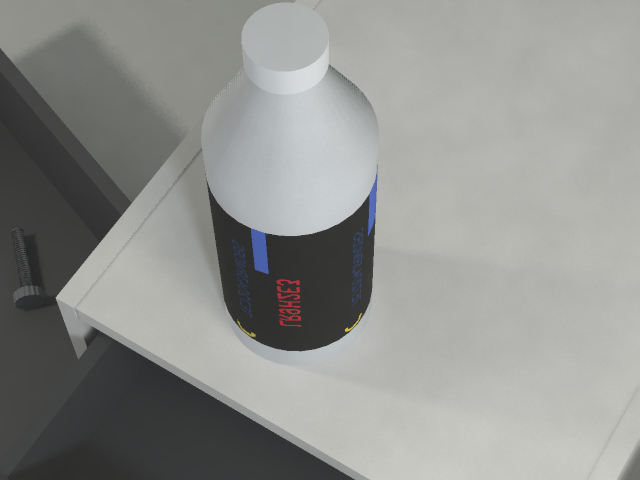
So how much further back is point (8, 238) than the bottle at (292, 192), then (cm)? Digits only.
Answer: 63.4
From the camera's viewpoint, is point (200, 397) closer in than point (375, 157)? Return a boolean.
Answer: false
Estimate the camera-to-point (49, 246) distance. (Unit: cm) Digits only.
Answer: 114.0
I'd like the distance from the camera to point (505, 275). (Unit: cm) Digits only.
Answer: 65.1
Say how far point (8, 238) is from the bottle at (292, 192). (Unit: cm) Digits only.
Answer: 67.9
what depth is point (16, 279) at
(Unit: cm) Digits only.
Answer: 112.5
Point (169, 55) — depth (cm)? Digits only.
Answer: 124.1
